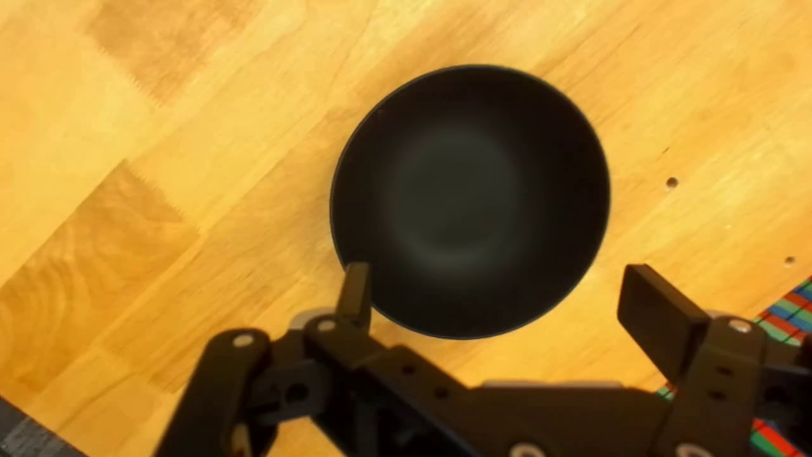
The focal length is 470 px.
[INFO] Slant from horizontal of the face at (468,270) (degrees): 30 degrees
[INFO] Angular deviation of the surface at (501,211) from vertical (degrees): 82 degrees
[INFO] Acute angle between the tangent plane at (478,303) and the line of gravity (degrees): 39 degrees
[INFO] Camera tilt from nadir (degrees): 16 degrees
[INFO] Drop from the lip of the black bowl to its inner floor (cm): 4.9 cm
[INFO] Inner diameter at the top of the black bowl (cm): 17.9 cm
